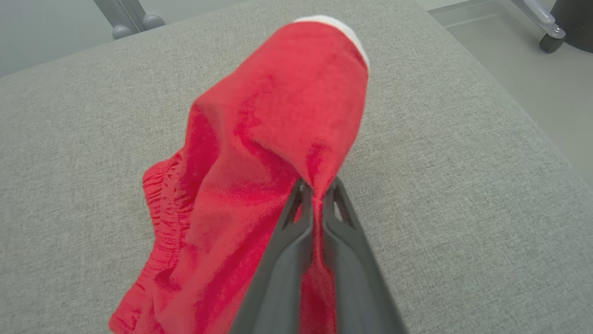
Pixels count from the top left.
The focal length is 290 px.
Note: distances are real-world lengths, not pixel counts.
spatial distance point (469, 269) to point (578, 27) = 94.1 cm
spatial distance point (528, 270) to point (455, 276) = 4.7 cm
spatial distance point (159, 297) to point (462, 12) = 100.8 cm
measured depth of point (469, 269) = 18.0 cm
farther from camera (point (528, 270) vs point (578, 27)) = point (578, 27)
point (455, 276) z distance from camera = 17.9 cm
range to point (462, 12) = 81.6 cm
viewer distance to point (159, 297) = 14.4 cm
